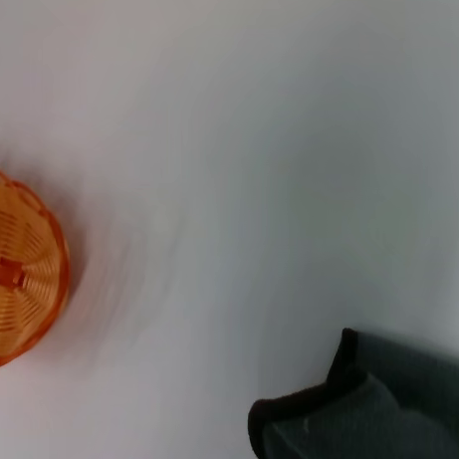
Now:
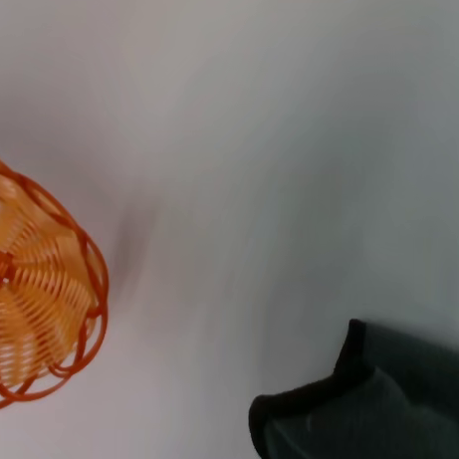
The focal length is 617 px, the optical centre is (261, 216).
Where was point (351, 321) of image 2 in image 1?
[344, 330]
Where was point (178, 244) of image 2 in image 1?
[180, 256]
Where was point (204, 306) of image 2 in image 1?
[204, 315]
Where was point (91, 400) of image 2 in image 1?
[95, 406]
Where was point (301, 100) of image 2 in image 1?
[297, 121]
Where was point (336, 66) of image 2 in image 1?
[330, 90]
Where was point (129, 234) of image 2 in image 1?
[133, 247]
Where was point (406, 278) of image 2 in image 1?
[395, 289]
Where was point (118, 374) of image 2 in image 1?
[122, 381]
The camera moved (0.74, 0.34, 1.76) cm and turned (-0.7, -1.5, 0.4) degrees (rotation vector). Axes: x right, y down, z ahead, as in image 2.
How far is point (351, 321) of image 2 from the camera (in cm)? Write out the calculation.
Match in image 1: (344, 330)
Lens distortion: small
With the camera's turn undone = (344, 330) rotated by (0.7, 1.5, -0.4) degrees = (361, 322)
Parallax in x = 361 - 351 = 10 px
Pixels from centre = 361 - 261 = 100 px
Depth = (focal length * move right - pixels from centre * move ahead) / parallax = (617 * 0.74 - 100 * 1.76) / 10 = (456.58 - 176) / 10 = 280.58 / 10 = 28.1 cm
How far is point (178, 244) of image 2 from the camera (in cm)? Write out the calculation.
Match in image 1: (180, 256)
Lens distortion: small
With the camera's turn undone = (180, 256) rotated by (0.7, 1.5, -0.4) degrees = (197, 249)
Parallax in x = 197 - 178 = 19 px
Pixels from centre = 197 - 261 = -64 px
Depth = (focal length * move right - pixels from centre * move ahead) / parallax = (617 * 0.74 - (-64) * 1.76) / 19 = (456.58 - (-112.64)) / 19 = 569.22 / 19 = 30.0 cm
